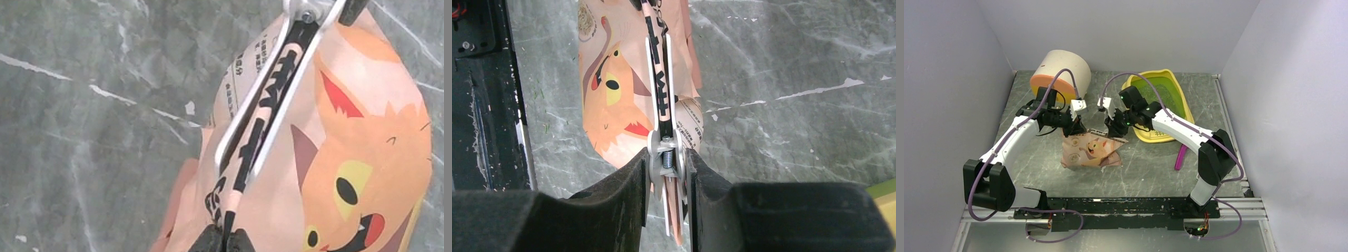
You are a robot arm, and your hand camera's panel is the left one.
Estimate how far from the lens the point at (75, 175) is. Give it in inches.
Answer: 11.7 in
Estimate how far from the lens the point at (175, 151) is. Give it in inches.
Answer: 12.0 in
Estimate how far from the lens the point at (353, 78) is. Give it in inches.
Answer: 7.9 in
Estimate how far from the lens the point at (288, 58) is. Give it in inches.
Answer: 6.4 in
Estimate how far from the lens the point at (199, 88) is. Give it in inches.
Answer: 12.4 in
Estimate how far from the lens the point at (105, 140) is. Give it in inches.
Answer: 12.0 in
